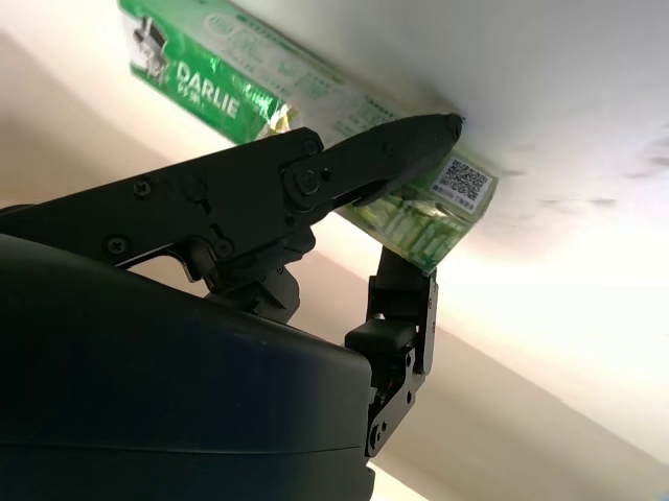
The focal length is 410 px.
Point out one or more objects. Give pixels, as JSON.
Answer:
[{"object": "green Darlie toothpaste box", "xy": [326, 102]}]

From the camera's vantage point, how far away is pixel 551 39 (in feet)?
0.316

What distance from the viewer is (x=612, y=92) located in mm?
100

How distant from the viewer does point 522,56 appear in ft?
0.340

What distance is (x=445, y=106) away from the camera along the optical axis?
5.17 inches

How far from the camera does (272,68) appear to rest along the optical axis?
0.133m

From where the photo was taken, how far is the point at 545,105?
113 mm

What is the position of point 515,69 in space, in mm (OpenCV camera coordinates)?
(46, -48, 108)

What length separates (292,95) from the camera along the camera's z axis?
0.131m

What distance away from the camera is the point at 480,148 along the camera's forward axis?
0.458ft
